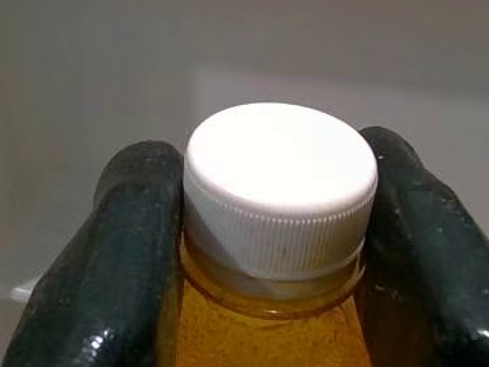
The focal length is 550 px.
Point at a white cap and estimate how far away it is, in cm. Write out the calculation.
Location: (278, 174)
Opposite edges: (184, 192), (374, 192)
Size in the image = 374 - 184 = 190 px
Actual size ≈ 2.5 cm
Distance = focal length * actual size / size in the image = 550 * 2.5 / 190 = 7.2 cm
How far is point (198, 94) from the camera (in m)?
0.23
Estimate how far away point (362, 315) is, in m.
0.08
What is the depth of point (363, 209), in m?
0.07
